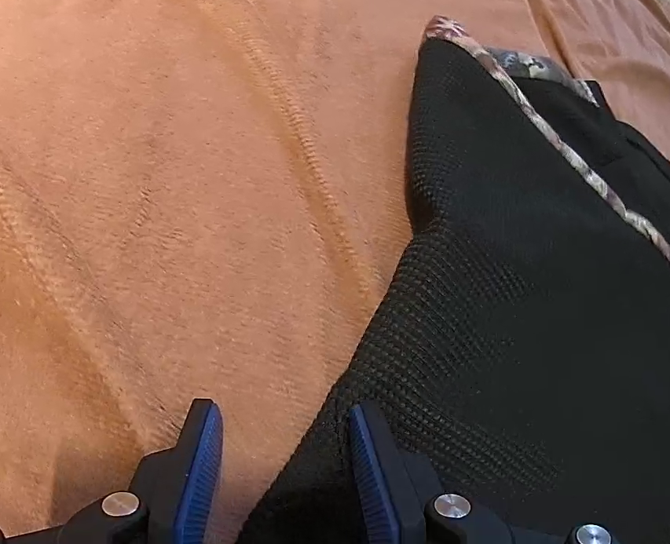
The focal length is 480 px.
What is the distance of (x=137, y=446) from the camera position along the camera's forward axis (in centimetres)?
9.8

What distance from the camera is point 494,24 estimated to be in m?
0.27

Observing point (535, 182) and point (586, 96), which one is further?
point (586, 96)

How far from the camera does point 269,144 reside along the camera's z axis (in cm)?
15.2

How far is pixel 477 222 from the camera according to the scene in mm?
144

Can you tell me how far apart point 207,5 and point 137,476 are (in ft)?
0.59

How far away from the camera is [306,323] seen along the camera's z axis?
12.9 centimetres

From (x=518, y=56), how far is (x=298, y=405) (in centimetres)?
22.1

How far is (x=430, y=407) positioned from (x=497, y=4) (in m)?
0.29

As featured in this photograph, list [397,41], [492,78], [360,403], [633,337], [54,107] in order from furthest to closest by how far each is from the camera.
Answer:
[397,41] → [492,78] → [633,337] → [54,107] → [360,403]

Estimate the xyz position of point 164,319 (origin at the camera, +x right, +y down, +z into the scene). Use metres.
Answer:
(-0.042, 0.012, 0.114)

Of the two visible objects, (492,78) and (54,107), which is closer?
(54,107)

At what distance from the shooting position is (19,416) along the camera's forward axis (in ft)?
0.30

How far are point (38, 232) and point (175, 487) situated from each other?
7.8 cm

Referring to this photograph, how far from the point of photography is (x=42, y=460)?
8.8 cm

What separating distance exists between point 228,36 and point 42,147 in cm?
8.7

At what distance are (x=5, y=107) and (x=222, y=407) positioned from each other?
0.377 ft

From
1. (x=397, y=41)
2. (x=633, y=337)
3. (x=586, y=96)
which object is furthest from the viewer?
(x=586, y=96)

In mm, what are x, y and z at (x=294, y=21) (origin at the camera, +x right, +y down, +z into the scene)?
(-15, -108, 189)

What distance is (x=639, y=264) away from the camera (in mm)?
179

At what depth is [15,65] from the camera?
12.8 centimetres

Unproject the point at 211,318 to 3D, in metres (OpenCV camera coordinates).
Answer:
(-0.031, 0.012, 0.119)
